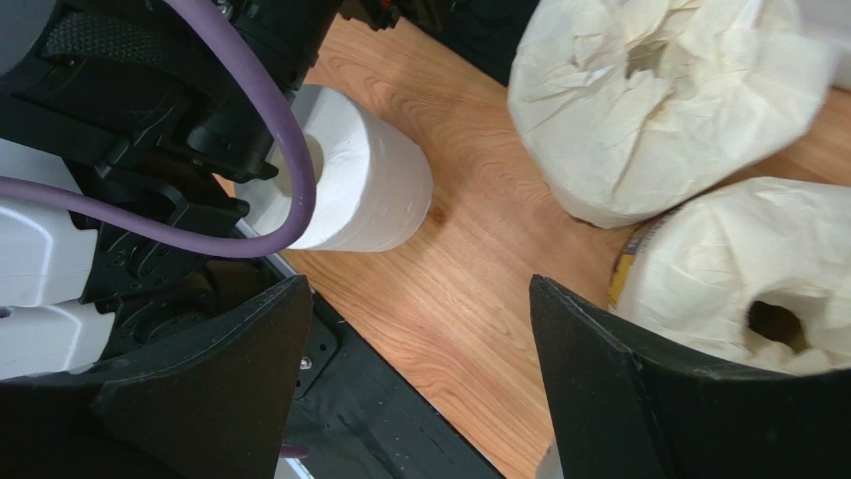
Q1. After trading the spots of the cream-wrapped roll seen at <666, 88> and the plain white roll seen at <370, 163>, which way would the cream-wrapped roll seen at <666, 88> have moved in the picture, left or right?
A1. left

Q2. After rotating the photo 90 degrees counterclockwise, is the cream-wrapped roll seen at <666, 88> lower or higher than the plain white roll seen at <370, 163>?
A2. higher

